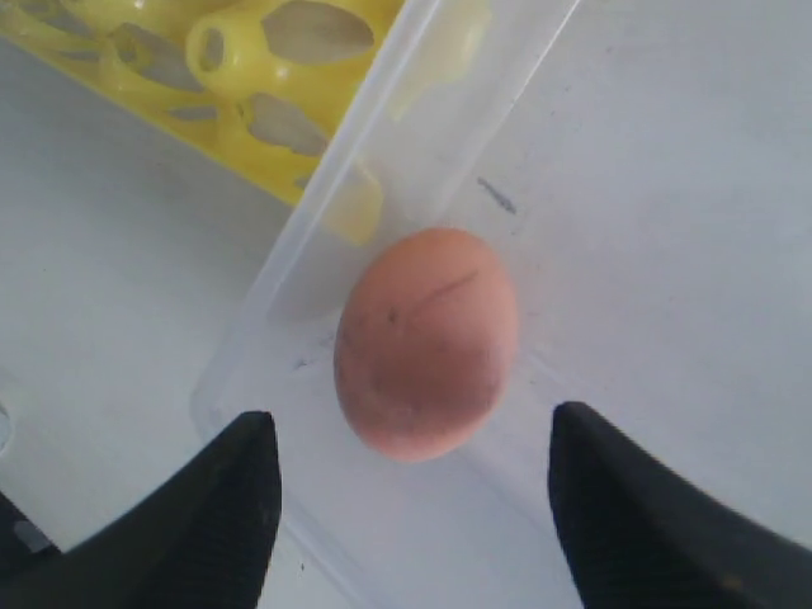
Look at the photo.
What depth does the camera see the brown egg at in metres? Roughly is fine. Format: JSON -> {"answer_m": 0.14}
Going by the picture from the wrist, should the gripper shift up or shift down to point at the brown egg? Format: JSON -> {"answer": "up"}
